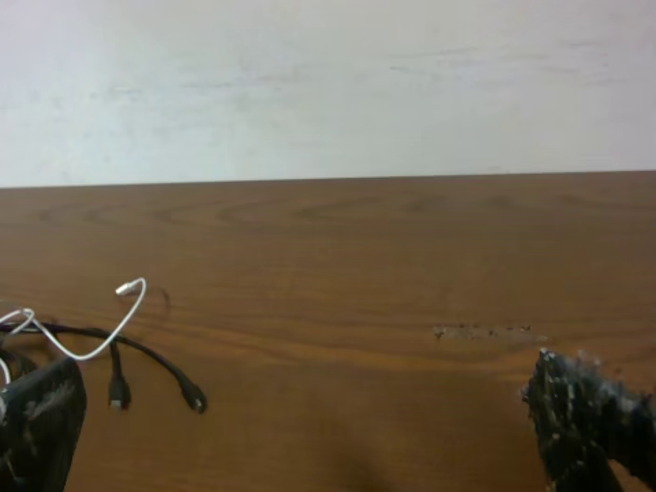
The distance from the camera to the white wall @ (302, 82) exceeds that to the faint scuff @ (481, 330) by 8.2 in.
The estimated depth of the spot at (297, 256) from the camera is 18.1 in.
The range from the camera to the spot at (447, 304) is 14.9 in.
Of the two, the spot at (253, 142) and the spot at (582, 459), the farther is the spot at (253, 142).
Comparing the spot at (319, 197) and the spot at (127, 439), the more distant object is the spot at (319, 197).
The direct distance between the white wall @ (302, 82) and the faint scuff @ (481, 330) works out to 14.7 in.
The picture puts the spot at (346, 330) at a depth of 14.2 in.
